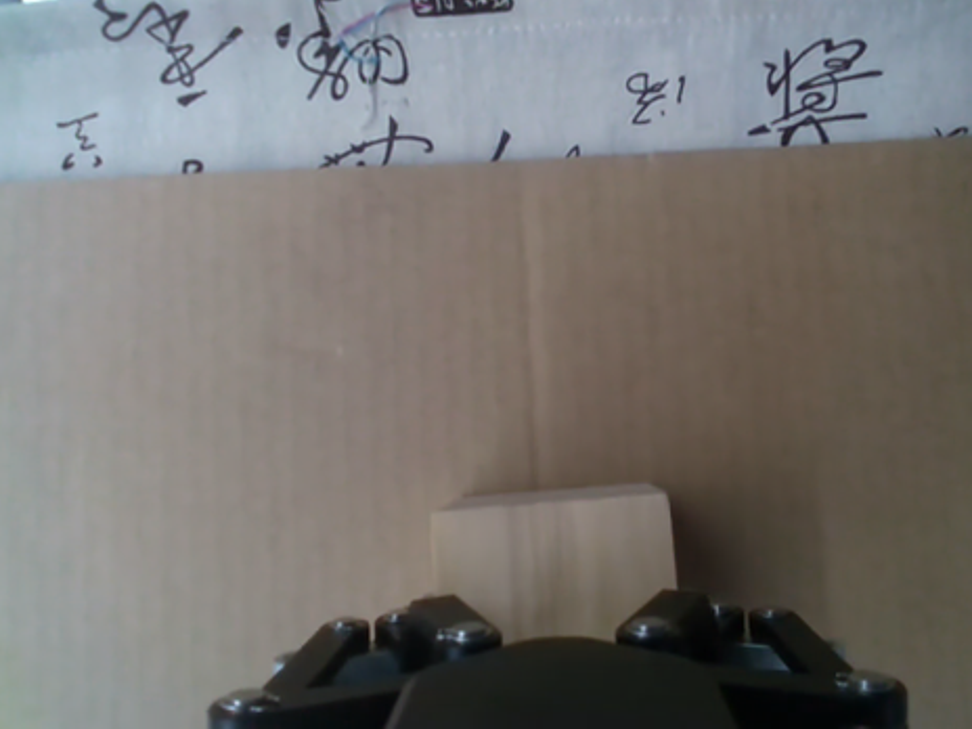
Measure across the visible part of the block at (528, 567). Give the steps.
Real span ≈ 5.5 cm
Edge pixels: (433, 575), (674, 557)
Span in pixels = √((674 - 433)² + (575 - 557)²) = 242 px
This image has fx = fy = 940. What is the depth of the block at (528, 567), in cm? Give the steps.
Distance from the camera = focal length × real span / span in pixels = 940 × 5.5 / 242 = 21.4 cm
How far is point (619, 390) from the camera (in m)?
0.291
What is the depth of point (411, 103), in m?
0.303
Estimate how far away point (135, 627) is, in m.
0.284
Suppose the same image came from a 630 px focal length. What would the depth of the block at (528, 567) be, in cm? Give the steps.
Distance from the camera = focal length × real span / span in pixels = 630 × 5.5 / 242 = 14.3 cm
